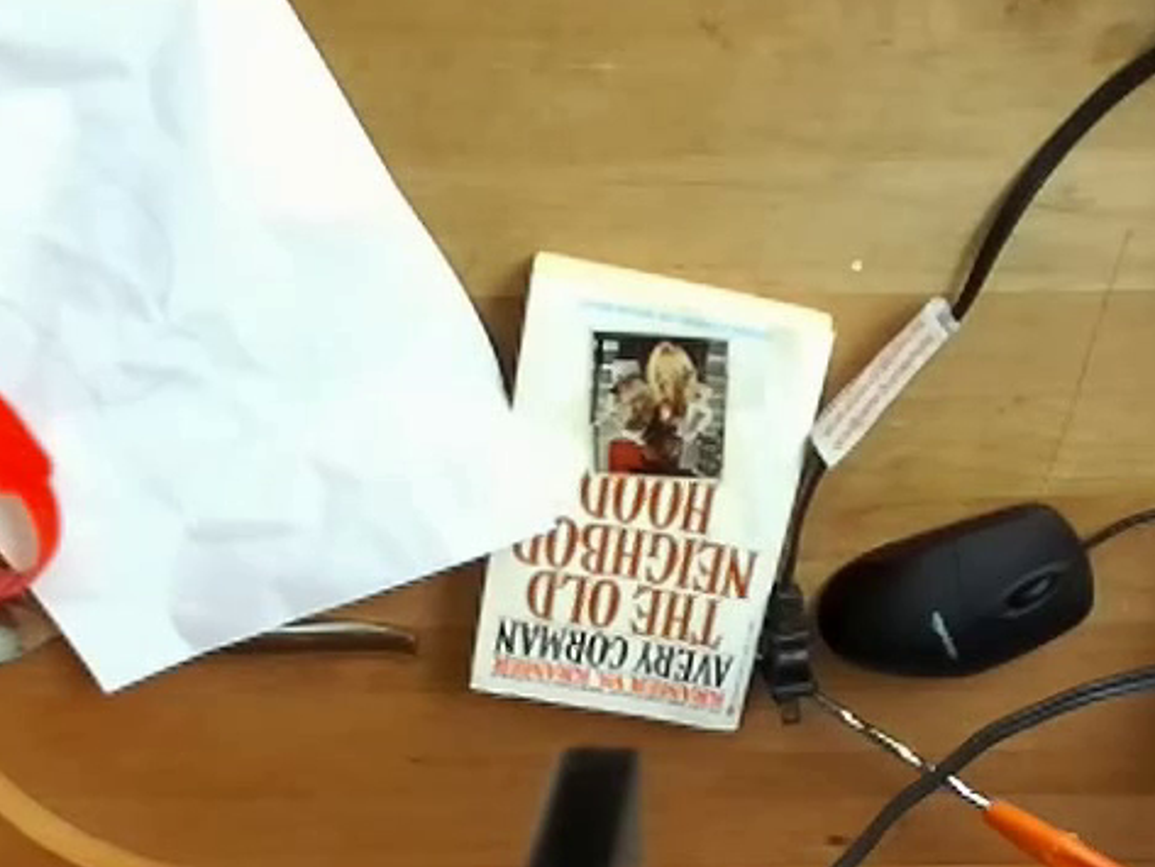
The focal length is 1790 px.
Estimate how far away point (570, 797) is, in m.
0.146
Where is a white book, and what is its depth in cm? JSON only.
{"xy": [672, 367], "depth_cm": 62.8}
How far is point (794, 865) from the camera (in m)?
0.781
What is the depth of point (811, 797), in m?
0.756
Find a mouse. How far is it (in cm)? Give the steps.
Position in the image: (965, 594)
Edges: (824, 641), (1088, 559)
Size in pixels = sqrt((1088 - 824)^2 + (641 - 559)^2) = 276 px
Real size: about 10.6 cm
Distance = focal length * real size / size in pixels = 1790 * 10.6 / 276 = 68.7 cm
